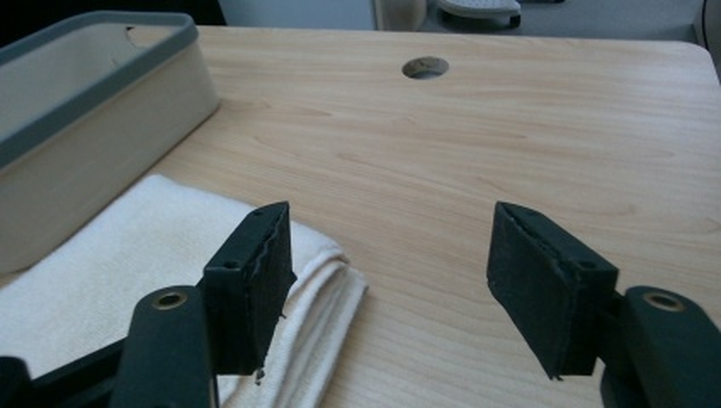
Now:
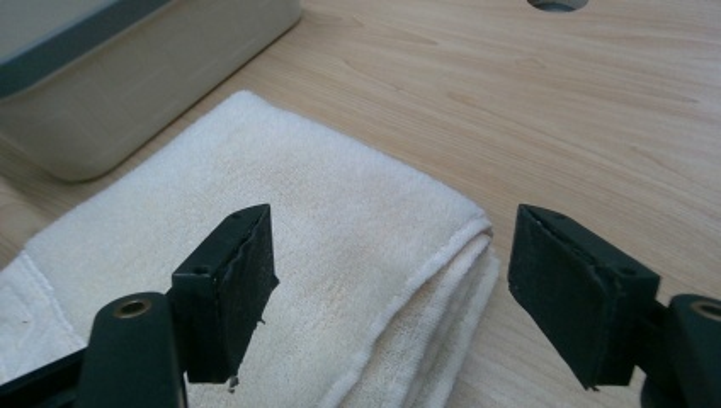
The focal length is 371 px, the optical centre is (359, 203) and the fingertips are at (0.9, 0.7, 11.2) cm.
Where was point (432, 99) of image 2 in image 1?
[325, 160]
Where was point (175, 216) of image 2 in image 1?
[87, 283]
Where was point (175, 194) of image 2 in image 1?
[88, 265]
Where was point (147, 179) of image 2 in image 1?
[63, 257]
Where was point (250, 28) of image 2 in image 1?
[171, 120]
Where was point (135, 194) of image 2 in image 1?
[52, 270]
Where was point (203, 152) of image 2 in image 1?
[113, 228]
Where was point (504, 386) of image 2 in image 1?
[376, 385]
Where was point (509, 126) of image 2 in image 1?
[385, 174]
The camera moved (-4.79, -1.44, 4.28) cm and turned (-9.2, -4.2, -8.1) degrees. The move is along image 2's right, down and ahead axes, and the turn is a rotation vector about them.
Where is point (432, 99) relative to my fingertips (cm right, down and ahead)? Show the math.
Match in image 1: (325, 160)
Lens distortion: small
Corrected for the turn = (325, 160) rotated by (9.2, 4.2, 8.1) degrees = (362, 96)
Shift in x = 362 - 432 = -70 px
Pixels from centre = 362 - 359 = 3 px
Depth = (focal length × move right - pixels from centre × move ahead) / shift = (371 × (-4.79) - 3 × 4.28) / (-70) = (-1777.09 - 12.84) / (-70) = -1789.93 / (-70) = 25.6 cm
Right of the camera = (x - centre x) × depth / focal length = (432 - 359) × 25.6 / 371 = 5.0 cm
Down from the camera = (y - centre y) × depth / focal length = (99 - 203) × 25.6 / 371 = -7.2 cm
Offset = (right, down, depth) - fingertips = (5.0, -7.2, 25.6) - (0.9, 0.7, 11.2) = (4.1, -7.9, 14.4) cm
Between the fingers? no
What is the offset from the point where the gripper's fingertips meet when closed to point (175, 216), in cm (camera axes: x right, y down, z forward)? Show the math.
Match in image 1: (87, 283)
Lens distortion: small
Corrected for the turn = (87, 283) rotated by (9.2, 4.2, 8.1) degrees = (126, 185)
Shift in x = 126 - 175 = -49 px
Pixels from centre = 126 - 359 = -233 px
Depth = (focal length × move right - pixels from centre × move ahead) / shift = (371 × (-4.79) - (-233) × 4.28) / (-49) = (-1777.09 - (-997.24)) / (-49) = -779.85 / (-49) = 15.9 cm
Right of the camera = (x - centre x) × depth / focal length = (175 - 359) × 15.9 / 371 = -7.9 cm
Down from the camera = (y - centre y) × depth / focal length = (216 - 203) × 15.9 / 371 = 0.6 cm
Offset = (right, down, depth) - fingertips = (-7.9, 0.6, 15.9) - (0.9, 0.7, 11.2) = (-8.8, -0.1, 4.7) cm
Between the fingers? no
